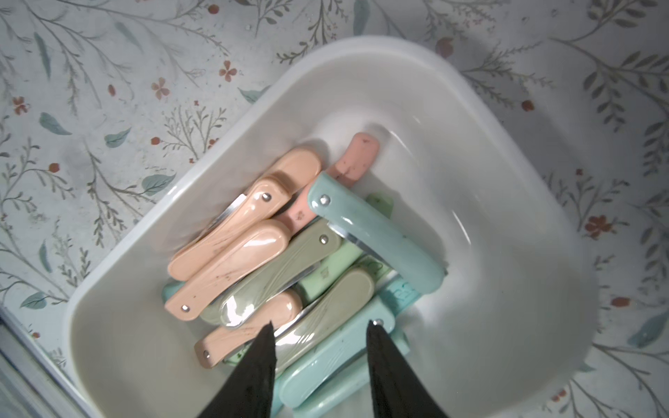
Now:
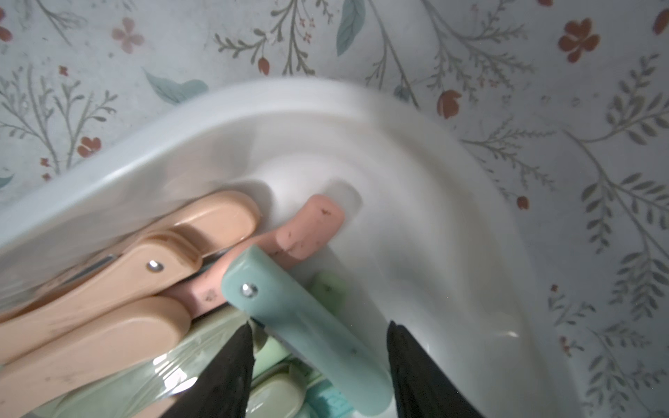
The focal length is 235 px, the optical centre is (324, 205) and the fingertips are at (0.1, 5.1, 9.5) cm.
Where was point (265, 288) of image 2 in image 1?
[334, 196]
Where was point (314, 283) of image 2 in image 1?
[368, 199]
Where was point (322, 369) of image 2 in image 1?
[383, 253]
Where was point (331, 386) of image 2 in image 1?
[395, 280]
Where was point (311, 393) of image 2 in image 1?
[380, 288]
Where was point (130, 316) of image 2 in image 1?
[257, 230]
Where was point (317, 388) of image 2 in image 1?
[384, 285]
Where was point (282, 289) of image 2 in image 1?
[345, 197]
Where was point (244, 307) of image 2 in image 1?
[323, 213]
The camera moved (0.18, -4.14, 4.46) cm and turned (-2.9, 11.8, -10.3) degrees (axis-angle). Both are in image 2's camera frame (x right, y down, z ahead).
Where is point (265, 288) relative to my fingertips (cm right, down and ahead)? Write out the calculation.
In image 1: (334, 196)
Lens distortion: small
Corrected for the turn = (334, 196) rotated by (2.9, -11.8, 10.3) degrees = (288, 181)
Disparity in y = 181 − 288 = -107 px
Pixels from centre = 181 − 205 = -24 px
Depth = (focal length × move down − pixels from centre × move ahead) / disparity = (235 × (-4.14) − (-24) × 4.46) / (-107) = (-972.9 − (-107.04)) / (-107) = -865.86 / (-107) = 8.1 cm
Right of the camera ≈ -2.0 cm
Down from the camera ≈ 2.7 cm
Offset = (right, down, depth) − fingertips = (-2.0, 2.7, 8.1) − (0.1, 5.1, 9.5) = (-2.1, -2.4, -1.4) cm
Between the fingers? no
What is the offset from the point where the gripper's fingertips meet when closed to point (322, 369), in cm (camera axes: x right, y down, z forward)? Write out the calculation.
In image 1: (383, 253)
Lens distortion: small
Corrected for the turn = (383, 253) rotated by (2.9, -11.8, 10.3) degrees = (325, 245)
Disparity in y = 245 − 369 = -124 px
Pixels from centre = 245 − 205 = 40 px
Depth = (focal length × move down − pixels from centre × move ahead) / disparity = (235 × (-4.14) − 40 × 4.46) / (-124) = (-972.9 − 178.4) / (-124) = -1151.3 / (-124) = 9.3 cm
Right of the camera ≈ -0.1 cm
Down from the camera ≈ 6.1 cm
Offset = (right, down, depth) − fingertips = (-0.1, 6.1, 9.3) − (0.1, 5.1, 9.5) = (-0.2, 1.0, -0.2) cm
Between the fingers? yes
